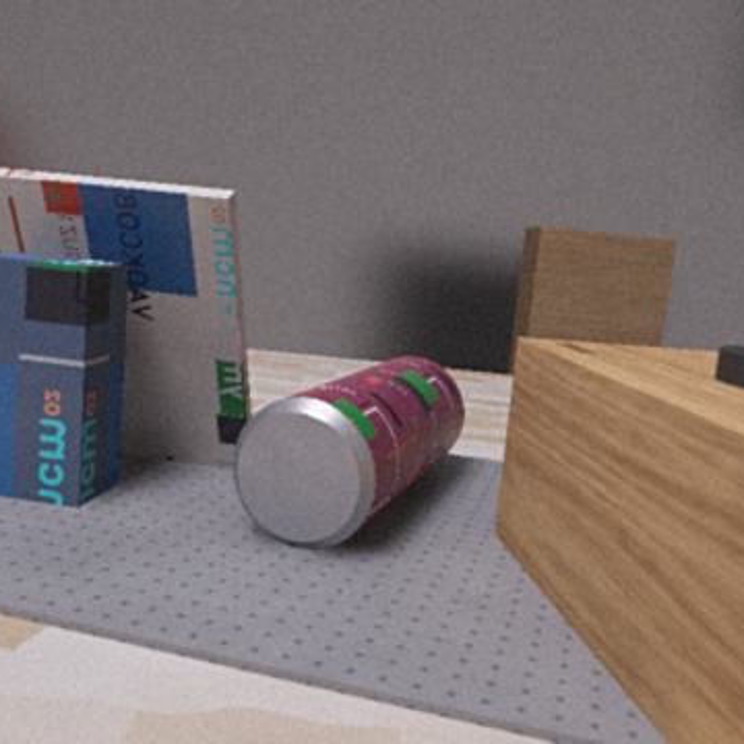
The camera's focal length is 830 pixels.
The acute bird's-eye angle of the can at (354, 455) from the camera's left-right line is 70 deg.
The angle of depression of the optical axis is 10 deg.
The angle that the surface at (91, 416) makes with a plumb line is 0 deg.
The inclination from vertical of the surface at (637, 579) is 0 deg.
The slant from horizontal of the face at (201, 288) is 67 deg.
